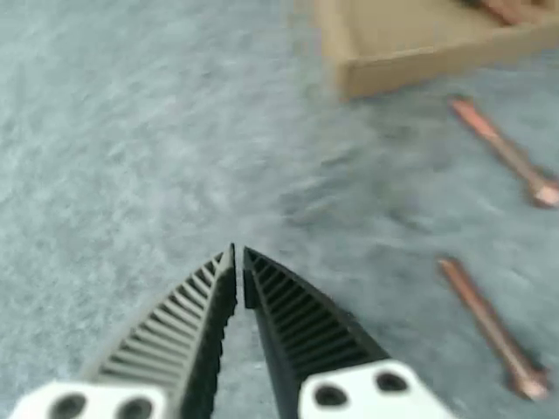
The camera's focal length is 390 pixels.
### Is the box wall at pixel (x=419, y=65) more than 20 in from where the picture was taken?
no

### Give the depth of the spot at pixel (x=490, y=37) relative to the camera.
7.9 in

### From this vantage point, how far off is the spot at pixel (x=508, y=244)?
7.7 in

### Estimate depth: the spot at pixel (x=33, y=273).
8.9 in

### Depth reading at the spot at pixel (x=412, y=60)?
8.1 in

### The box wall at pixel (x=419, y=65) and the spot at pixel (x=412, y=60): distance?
0.3 in

